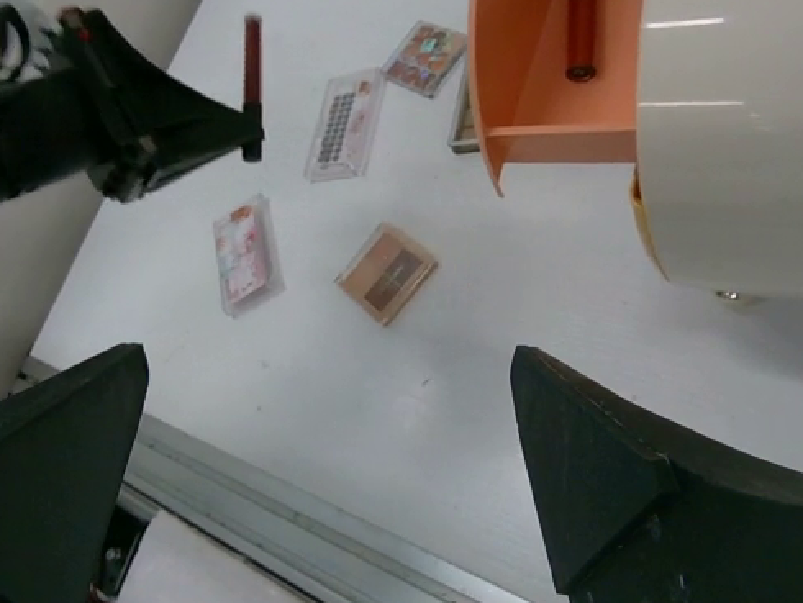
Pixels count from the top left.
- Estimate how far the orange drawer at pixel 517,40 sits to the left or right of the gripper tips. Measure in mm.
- Right 79 mm.
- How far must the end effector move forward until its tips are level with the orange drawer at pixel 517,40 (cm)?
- Approximately 18.6 cm.
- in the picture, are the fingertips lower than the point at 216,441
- No.
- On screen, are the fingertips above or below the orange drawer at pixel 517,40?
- Below.
